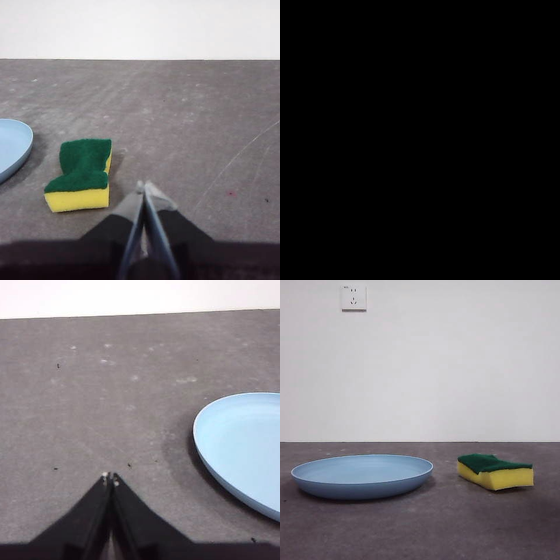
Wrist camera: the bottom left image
Along the approach direction, how far is the plate at (266,455) past the fingertips? Answer in a sentence.
For the fingertips to be even with the plate at (266,455), the arm must advance 17.1 cm.

Where does the plate at (266,455) sit laterally compared with the fingertips? Answer in a sentence.
The arm's lateral step to align the jaws with the plate at (266,455) is 15.9 cm to the right.

